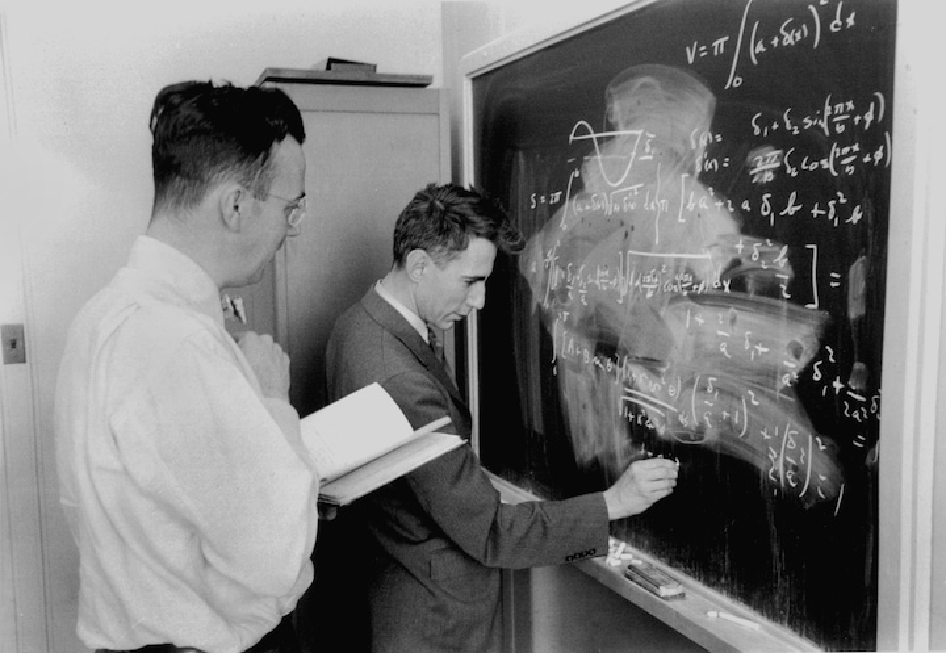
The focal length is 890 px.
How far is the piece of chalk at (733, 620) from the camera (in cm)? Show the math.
Opposite edges: (706, 612), (761, 627)
Real size ≈ 8.8 cm
Apparent size = √((761 − 706)² + (627 − 612)²) = 57 px
Depth = focal length × real size / apparent size = 890 × 8.8 / 57 = 137.4 cm
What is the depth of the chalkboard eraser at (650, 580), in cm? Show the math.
Opposite edges: (627, 564), (683, 597)
Real size ≈ 11.1 cm
Apparent size = √((683 − 627)² + (597 − 564)²) = 65 px
Depth = focal length × real size / apparent size = 890 × 11.1 / 65 = 152.0 cm
